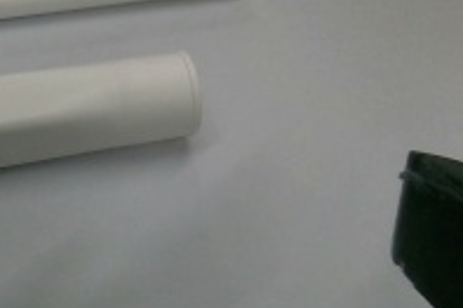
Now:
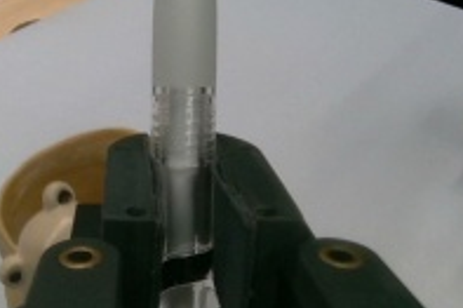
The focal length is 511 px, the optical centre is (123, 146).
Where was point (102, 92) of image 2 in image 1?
out of view
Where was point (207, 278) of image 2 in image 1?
moved
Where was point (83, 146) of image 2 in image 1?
out of view
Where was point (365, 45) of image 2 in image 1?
out of view
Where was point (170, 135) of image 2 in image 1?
moved
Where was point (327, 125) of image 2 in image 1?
out of view
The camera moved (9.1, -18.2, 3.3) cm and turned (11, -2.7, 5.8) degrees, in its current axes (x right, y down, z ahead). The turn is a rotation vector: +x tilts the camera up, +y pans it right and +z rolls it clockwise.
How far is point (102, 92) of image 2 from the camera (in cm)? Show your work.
In image 1: out of view, so can't triangulate
Depth ≈ 36.3 cm
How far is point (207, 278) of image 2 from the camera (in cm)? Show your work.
In image 1: it moved, so can't triangulate
Depth ≈ 8.8 cm
